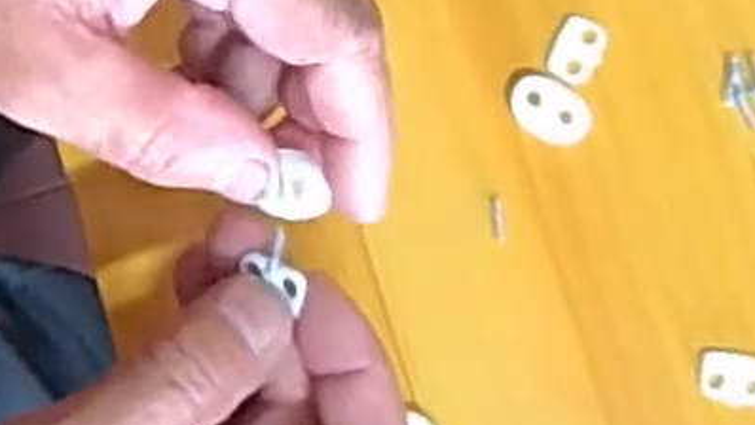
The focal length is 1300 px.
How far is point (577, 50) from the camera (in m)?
0.374
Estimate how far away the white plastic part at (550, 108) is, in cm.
37.5
